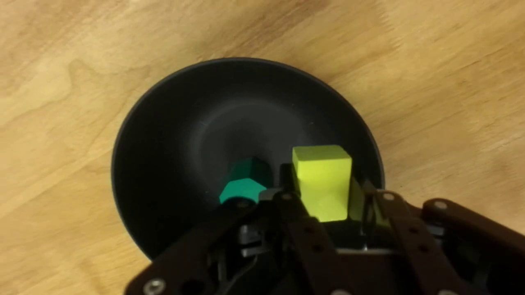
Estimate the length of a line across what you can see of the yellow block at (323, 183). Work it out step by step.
Real span ~ 4.2 cm
Edge pixels: (321, 145), (325, 221)
Apparent span = sqrt((325 - 321)**2 + (221 - 145)**2) = 76 px
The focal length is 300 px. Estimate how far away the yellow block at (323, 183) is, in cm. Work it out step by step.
Distance from the camera = focal length * real span / apparent span = 300 * 4.2 / 76 = 16.6 cm
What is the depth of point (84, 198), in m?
0.28
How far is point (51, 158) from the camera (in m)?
0.27
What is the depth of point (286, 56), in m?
0.22
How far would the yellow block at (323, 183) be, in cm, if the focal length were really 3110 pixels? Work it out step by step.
Distance from the camera = focal length * real span / apparent span = 3110 * 4.2 / 76 = 171.9 cm
